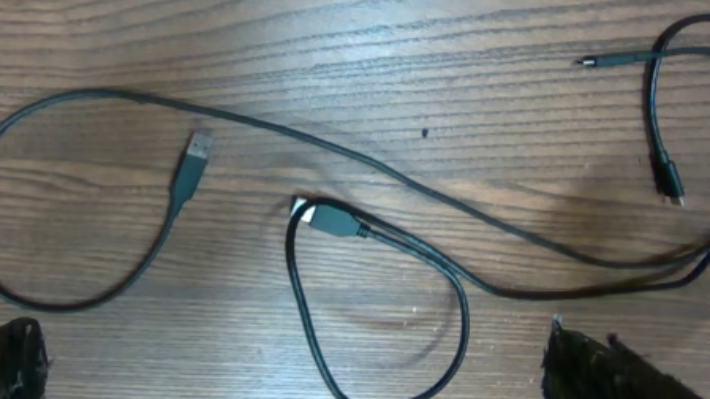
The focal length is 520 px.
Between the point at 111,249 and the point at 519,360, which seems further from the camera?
the point at 519,360

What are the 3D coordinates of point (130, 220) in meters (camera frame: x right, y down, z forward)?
(-0.131, 0.012, 0.288)

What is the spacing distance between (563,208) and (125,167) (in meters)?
0.268

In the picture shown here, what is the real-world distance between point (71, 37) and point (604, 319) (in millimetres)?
372

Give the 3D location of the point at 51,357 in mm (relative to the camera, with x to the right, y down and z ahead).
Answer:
(-183, 95, 297)

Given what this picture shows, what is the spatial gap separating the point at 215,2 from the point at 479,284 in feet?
0.758

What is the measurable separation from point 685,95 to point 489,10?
0.456ft

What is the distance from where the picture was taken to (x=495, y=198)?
1.073ft

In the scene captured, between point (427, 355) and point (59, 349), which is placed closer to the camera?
point (59, 349)

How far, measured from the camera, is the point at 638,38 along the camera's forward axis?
32.1 centimetres

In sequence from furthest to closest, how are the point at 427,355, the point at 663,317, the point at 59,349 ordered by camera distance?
the point at 663,317, the point at 427,355, the point at 59,349

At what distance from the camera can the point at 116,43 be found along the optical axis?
26.5cm

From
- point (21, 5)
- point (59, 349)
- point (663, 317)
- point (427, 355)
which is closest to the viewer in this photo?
point (21, 5)

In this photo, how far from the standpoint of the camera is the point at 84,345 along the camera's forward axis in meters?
0.300

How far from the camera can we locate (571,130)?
1.071 ft

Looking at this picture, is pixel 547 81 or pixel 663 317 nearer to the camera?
pixel 547 81

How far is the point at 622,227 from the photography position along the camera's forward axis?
1.141 ft

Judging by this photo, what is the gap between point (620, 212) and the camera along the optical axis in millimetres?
345

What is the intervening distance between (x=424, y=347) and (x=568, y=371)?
0.255 m

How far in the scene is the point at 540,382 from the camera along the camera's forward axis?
36.3 centimetres

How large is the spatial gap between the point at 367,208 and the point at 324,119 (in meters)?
0.059

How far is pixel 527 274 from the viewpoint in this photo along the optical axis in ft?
1.126

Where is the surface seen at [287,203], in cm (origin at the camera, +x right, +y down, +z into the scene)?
(-4.1, 0.2, 30.3)
